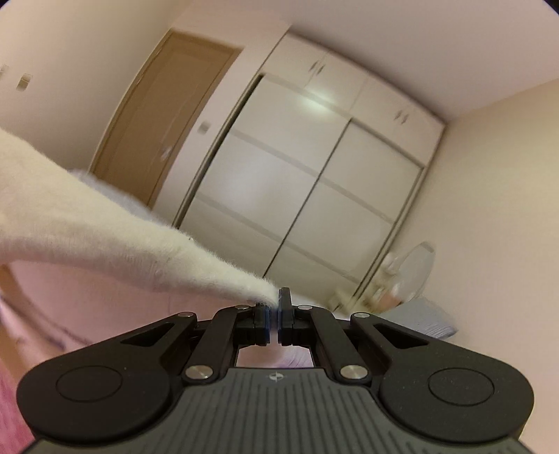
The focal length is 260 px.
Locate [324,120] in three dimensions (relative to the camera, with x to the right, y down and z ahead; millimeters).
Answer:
(389, -997, 2065)

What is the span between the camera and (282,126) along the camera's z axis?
2.070 m

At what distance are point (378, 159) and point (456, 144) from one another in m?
0.745

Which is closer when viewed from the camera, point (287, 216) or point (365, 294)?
point (365, 294)

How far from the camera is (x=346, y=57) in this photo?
208.1 cm

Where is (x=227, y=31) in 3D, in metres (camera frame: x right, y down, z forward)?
(-0.500, -2.006, 1.927)

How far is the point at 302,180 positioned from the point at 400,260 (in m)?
1.021

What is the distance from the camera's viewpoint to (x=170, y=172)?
6.904 ft

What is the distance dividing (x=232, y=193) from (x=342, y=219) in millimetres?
966

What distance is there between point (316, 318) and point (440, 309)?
4.555ft

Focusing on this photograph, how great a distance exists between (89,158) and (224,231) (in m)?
1.703

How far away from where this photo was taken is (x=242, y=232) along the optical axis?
218.6cm

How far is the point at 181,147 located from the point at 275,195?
94.0 centimetres

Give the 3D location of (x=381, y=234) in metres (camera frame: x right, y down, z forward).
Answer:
(0.920, -0.011, 2.213)

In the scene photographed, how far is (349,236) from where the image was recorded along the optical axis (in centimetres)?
222.0

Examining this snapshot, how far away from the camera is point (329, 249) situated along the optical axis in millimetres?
2231

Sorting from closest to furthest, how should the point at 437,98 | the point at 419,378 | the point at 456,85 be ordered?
the point at 419,378 → the point at 456,85 → the point at 437,98

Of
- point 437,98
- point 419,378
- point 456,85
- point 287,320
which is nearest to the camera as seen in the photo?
point 419,378

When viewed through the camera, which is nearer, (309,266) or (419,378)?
(419,378)

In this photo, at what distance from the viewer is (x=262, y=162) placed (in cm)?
211.0

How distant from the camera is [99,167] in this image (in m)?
2.046

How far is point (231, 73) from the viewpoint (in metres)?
1.994

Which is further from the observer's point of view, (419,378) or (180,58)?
(180,58)
